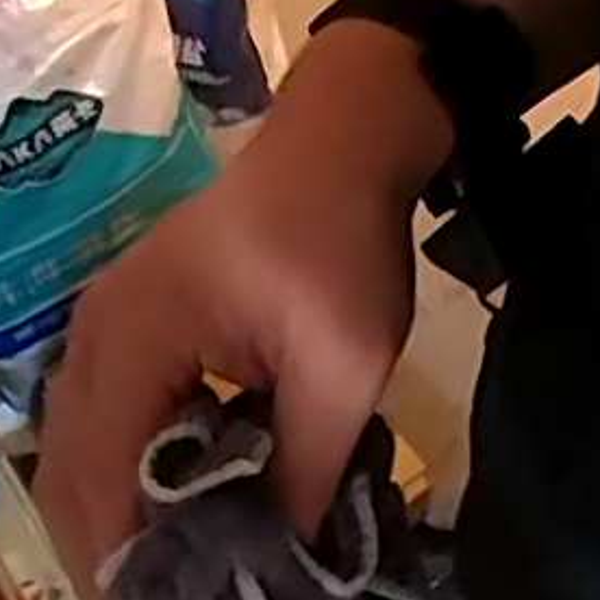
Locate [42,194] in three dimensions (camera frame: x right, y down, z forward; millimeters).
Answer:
(-282, -116, 1392)

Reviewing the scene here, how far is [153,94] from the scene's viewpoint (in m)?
1.420

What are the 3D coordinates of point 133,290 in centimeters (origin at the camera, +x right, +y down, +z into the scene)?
(-4.7, -0.3, 35.9)

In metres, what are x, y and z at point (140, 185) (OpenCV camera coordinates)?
(-0.188, -0.135, 1.489)

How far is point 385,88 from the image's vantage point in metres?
0.396

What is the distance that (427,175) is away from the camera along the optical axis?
15.90 inches

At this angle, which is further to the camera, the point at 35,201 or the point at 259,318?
the point at 35,201

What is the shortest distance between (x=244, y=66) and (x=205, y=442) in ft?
4.009

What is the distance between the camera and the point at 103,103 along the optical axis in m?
1.365

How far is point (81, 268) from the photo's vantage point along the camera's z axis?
152.5 centimetres

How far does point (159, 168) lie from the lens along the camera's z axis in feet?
4.928

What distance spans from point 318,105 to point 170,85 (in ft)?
3.498

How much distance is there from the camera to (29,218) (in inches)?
55.57

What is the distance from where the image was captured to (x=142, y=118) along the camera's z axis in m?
1.424

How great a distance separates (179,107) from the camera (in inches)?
57.89

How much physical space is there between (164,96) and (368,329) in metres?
1.114

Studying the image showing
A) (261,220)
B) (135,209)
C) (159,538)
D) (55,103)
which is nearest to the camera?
(159,538)

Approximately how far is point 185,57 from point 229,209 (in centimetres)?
119.7

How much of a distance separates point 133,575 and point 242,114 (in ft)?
4.250

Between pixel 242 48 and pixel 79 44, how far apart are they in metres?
0.226

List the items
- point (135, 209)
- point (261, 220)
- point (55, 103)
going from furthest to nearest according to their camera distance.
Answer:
point (135, 209)
point (55, 103)
point (261, 220)

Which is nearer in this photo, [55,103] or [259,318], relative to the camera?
[259,318]

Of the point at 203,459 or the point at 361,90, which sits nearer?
the point at 203,459
